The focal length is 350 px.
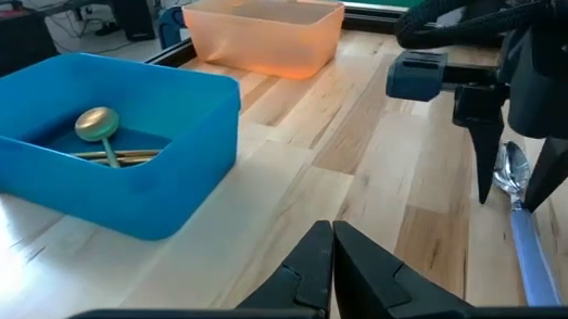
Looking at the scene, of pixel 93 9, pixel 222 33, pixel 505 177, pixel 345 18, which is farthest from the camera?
pixel 93 9

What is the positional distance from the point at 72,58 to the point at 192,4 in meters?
0.19

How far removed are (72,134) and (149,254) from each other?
0.19 m

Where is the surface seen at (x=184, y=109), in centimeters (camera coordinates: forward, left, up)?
(31.5, 8.7, 4.4)

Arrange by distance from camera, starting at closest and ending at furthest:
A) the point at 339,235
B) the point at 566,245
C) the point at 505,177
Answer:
1. the point at 339,235
2. the point at 566,245
3. the point at 505,177

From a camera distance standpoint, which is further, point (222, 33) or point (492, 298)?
point (222, 33)

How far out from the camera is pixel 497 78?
201 millimetres

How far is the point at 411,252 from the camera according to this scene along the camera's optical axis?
21.7cm

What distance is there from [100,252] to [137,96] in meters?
0.16

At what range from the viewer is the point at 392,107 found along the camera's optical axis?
370 mm

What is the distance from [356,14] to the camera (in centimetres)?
60.6

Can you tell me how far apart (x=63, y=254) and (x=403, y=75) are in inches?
9.51

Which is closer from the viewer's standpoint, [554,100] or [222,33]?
[554,100]

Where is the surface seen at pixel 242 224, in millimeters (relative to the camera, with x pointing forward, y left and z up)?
(242, 28, -45)

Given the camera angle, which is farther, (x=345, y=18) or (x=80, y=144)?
(x=345, y=18)

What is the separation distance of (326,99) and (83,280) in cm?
28.2

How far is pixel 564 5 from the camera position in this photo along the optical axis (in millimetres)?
155

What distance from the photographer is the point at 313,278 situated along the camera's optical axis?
0.217 feet

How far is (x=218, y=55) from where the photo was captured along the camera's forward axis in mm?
468

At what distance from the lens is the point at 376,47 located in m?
0.52

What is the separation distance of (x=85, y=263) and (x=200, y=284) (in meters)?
0.08

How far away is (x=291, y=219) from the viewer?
244 mm

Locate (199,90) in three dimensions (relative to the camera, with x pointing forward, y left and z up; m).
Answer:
(0.300, 0.070, 0.057)
